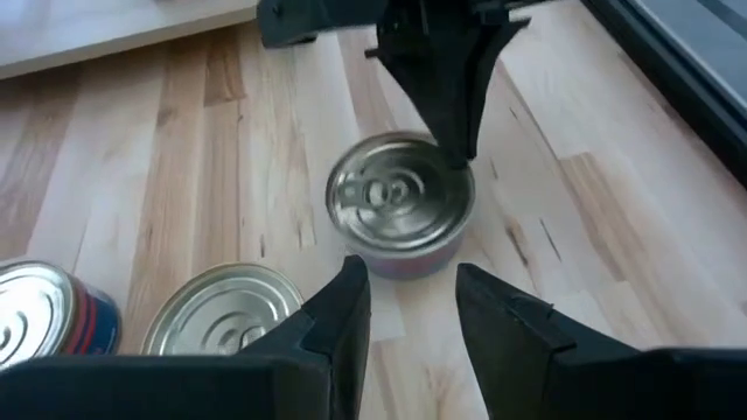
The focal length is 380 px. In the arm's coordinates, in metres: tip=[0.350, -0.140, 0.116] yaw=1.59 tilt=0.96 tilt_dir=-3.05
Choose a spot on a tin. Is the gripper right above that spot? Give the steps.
Tin: pixel (400, 198)
Going straight down, the gripper lands at: (421, 367)
Offset right in the picture: about -0.005 m
Offset up in the picture: about 0.081 m
Picture right, in the arm's axes = (cos(yaw), sin(yaw)) = (cos(1.59), sin(1.59)) = (-0.019, 1.000)
Picture up, in the arm's axes = (-sin(yaw), cos(yaw)) = (-1.000, -0.019)
Move = offset right * picture right + offset up * picture up = -0.005 * (-0.019, 1.000) + 0.081 * (-1.000, -0.019) = (-0.081, -0.007) m
Goal = tip + move = (0.350, -0.140) + (-0.081, -0.007) = (0.269, -0.147) m
Length of the move = sqrt((-0.081)^2 + (-0.007)^2) = 0.081 m
Lined up (within 0.02 m)? 0.081 >= 0.02, so no
